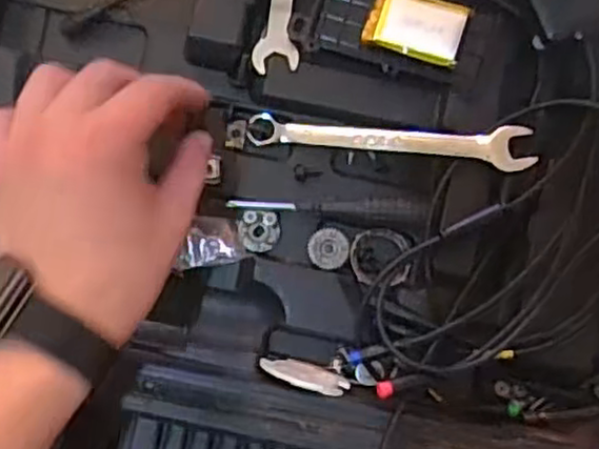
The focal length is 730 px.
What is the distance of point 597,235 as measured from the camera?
1.289ft

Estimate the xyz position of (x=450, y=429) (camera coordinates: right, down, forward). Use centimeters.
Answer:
(7.6, 10.5, 37.9)

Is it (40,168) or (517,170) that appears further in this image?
(517,170)

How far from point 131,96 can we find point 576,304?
0.253 m

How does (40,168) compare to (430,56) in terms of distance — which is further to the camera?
(430,56)

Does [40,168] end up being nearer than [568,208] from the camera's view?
Yes

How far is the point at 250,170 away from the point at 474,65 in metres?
0.137

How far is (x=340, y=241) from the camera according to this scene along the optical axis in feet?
1.369

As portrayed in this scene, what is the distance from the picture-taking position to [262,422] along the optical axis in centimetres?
37.6

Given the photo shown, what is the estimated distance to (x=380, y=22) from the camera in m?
0.397

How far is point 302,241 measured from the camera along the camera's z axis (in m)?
0.420

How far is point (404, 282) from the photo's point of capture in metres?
0.417

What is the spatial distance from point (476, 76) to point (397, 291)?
12.6cm

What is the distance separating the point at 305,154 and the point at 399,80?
67 millimetres

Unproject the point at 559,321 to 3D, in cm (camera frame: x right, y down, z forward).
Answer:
(13.6, 5.1, 39.4)

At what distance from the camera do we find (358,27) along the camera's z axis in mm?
404

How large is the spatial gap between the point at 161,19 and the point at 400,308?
0.214 meters

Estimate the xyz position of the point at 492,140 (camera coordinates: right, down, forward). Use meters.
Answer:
(0.101, -0.044, 0.393)

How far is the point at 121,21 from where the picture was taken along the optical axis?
42.4 cm

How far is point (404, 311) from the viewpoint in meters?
0.408

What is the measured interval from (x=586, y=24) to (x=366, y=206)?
0.145 meters
